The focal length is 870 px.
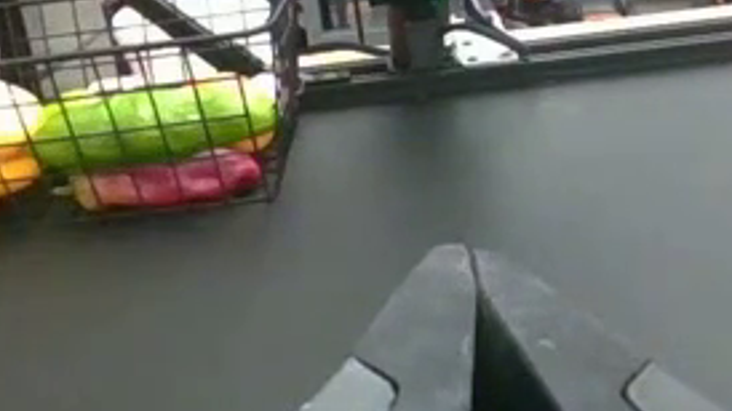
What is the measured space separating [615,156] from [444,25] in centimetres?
22.7

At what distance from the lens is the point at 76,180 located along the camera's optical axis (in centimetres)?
59.6

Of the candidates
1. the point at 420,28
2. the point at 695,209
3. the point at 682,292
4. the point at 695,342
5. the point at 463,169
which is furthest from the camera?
the point at 420,28

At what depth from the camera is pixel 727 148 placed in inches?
22.51

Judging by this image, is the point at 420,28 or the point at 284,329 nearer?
the point at 284,329

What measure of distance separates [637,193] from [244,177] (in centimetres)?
26.2

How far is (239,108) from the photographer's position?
604mm

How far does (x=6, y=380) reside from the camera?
1.447ft

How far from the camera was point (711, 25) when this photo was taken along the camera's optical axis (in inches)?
31.13

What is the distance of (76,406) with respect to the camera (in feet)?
1.35

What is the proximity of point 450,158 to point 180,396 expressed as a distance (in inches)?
11.19

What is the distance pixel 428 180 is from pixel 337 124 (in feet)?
0.52

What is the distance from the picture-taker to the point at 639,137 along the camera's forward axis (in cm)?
60.7

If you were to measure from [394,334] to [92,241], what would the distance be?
20.70 inches

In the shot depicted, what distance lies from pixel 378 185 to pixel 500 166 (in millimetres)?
86

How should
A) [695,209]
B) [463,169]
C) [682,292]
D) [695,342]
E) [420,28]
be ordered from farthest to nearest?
[420,28] > [463,169] > [695,209] > [682,292] > [695,342]

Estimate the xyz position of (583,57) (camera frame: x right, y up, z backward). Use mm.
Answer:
(191, 130, -745)

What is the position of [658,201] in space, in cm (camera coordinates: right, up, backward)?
(17.7, 0.3, -51.8)

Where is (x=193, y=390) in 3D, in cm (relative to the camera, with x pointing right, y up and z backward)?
(-7.9, -8.5, -41.0)

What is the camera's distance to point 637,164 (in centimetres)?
57.0

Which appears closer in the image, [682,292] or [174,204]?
[682,292]

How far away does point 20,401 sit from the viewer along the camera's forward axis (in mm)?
423

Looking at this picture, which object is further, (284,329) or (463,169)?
(463,169)
